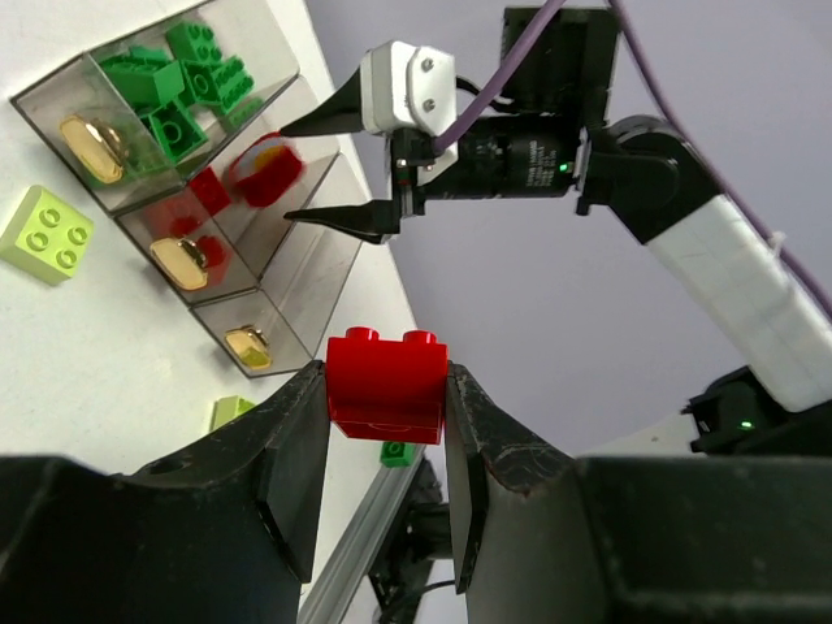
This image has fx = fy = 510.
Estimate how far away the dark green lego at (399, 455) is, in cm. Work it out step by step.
True size: about 3.7 cm
Edges: (381, 455), (414, 455)
Size in pixels = 414 - 381 = 33 px
Distance from the camera = focal length * true size / size in pixels = 510 * 3.7 / 33 = 57.2 cm
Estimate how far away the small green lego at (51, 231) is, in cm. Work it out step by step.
True size: about 4.3 cm
Edges: (27, 272), (68, 204)
Size in pixels = sqrt((68 - 27)^2 + (272 - 204)^2) = 79 px
Distance from the camera = focal length * true size / size in pixels = 510 * 4.3 / 79 = 27.8 cm
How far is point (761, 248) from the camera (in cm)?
33.5
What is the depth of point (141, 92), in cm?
32.6
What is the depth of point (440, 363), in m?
0.134
